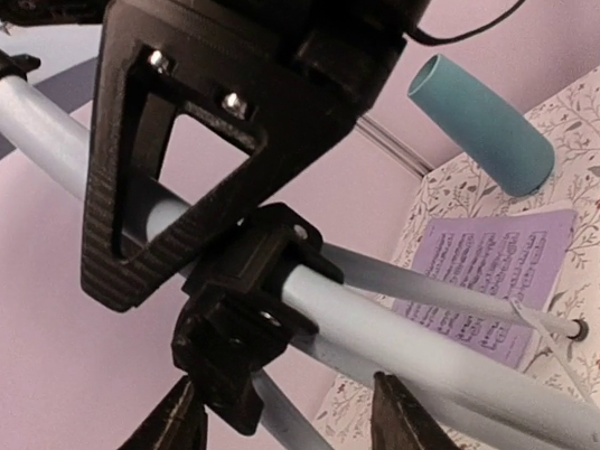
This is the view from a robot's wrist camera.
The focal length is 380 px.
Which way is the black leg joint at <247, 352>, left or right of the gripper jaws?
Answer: left
